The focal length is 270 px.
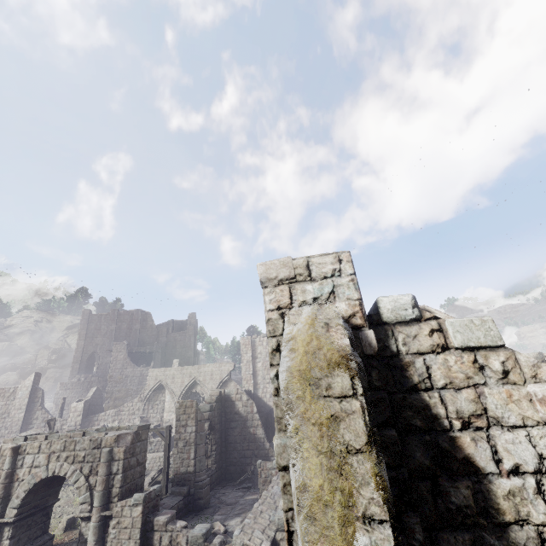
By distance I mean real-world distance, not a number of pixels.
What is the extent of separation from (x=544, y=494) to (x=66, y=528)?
21833 mm

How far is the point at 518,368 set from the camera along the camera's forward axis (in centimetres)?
314

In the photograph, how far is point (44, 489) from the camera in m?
12.7

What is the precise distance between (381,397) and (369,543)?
4.29ft

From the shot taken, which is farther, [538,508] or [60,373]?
[60,373]

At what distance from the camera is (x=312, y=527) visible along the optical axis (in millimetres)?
1948

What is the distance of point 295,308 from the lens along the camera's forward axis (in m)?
3.65

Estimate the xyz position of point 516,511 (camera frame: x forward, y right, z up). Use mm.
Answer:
(2674, 2386, -2335)

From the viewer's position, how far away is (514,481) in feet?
9.06

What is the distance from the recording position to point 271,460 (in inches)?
770

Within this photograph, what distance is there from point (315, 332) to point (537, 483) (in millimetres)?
2670

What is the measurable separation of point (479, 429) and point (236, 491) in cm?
1907

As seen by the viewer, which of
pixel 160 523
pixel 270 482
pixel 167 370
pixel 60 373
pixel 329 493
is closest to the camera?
pixel 329 493

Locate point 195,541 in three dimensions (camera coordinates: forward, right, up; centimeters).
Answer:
(1041, -294, -1023)

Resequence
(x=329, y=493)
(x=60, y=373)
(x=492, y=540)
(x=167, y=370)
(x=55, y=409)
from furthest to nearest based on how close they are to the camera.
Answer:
(x=60, y=373) → (x=55, y=409) → (x=167, y=370) → (x=492, y=540) → (x=329, y=493)

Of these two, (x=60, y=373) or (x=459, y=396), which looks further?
(x=60, y=373)

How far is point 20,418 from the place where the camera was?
28484 millimetres

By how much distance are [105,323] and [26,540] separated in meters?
45.7

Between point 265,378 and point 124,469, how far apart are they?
2036 centimetres

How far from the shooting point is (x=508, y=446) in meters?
2.88

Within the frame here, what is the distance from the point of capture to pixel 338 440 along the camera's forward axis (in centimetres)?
213

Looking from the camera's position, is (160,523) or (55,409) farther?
(55,409)

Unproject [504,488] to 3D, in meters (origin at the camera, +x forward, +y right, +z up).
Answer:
(2.75, 2.34, -2.17)
